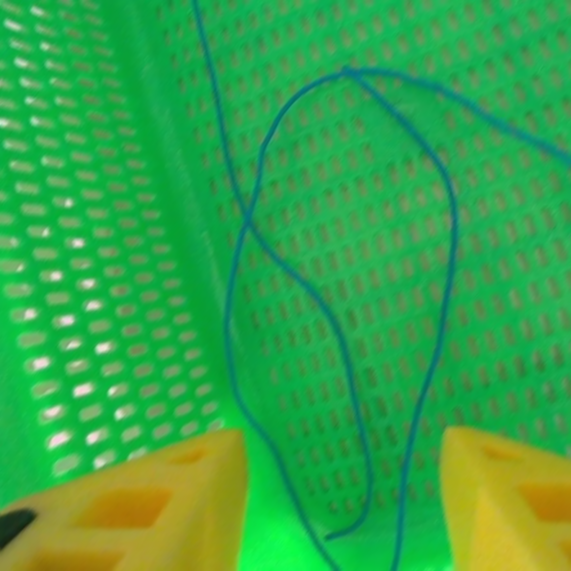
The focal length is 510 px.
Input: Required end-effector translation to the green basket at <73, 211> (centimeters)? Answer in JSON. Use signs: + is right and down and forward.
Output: {"right_cm": -8.8, "down_cm": -1.5, "forward_cm": 8.8}
